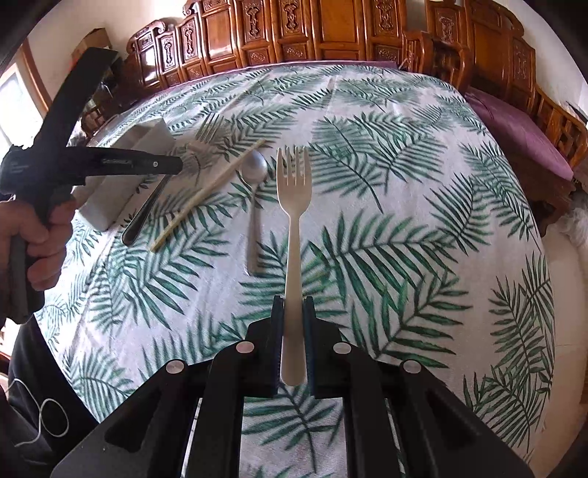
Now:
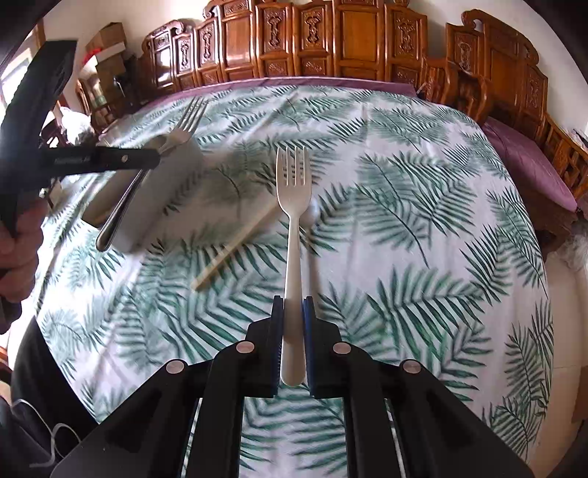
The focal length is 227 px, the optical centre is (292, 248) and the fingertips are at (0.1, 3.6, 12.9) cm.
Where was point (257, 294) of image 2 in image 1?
[202, 248]
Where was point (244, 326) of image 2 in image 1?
[189, 281]
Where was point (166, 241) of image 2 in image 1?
[135, 215]
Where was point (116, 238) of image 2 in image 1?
[95, 219]
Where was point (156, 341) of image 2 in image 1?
[119, 302]
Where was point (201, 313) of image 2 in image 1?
[155, 271]
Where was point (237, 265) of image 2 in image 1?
[189, 225]
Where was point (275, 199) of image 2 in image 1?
[230, 165]
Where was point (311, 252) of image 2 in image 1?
[255, 205]
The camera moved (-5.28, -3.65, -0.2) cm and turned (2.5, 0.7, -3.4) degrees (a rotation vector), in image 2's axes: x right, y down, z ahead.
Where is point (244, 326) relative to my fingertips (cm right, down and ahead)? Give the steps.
Same point in image 1: (189, 281)
Lens distortion: too large to triangulate
Depth ≈ 18.0 cm
Right of the camera ≈ -4.1 cm
Down from the camera ≈ 6.6 cm
From the fingertips = (right, down, depth) - fingertips = (-4.1, 6.6, 18.0) - (0.1, 3.6, 12.9) = (-4.2, 3.0, 5.1) cm
If I closed now, would that point be between the fingertips? no
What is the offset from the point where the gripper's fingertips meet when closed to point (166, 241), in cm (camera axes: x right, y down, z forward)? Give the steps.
Same point in image 1: (135, 215)
Lens distortion: too large to triangulate
Depth ≈ 24.4 cm
Right of the camera ≈ -15.3 cm
Down from the camera ≈ -0.8 cm
From the fingertips = (right, down, depth) - fingertips = (-15.3, -0.8, 24.4) - (0.1, 3.6, 12.9) = (-15.4, -4.4, 11.5) cm
If I closed now, would that point be between the fingertips? no
